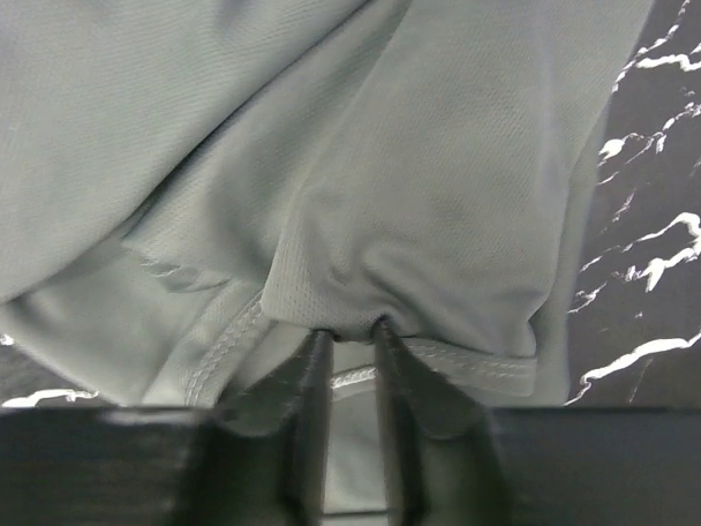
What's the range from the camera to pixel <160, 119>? roughly 134 millimetres
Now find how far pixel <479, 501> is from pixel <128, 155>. roughly 138 millimetres
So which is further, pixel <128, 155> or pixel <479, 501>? pixel <128, 155>
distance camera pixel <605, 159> roughly 164 millimetres
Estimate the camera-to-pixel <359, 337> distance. roughly 156 millimetres
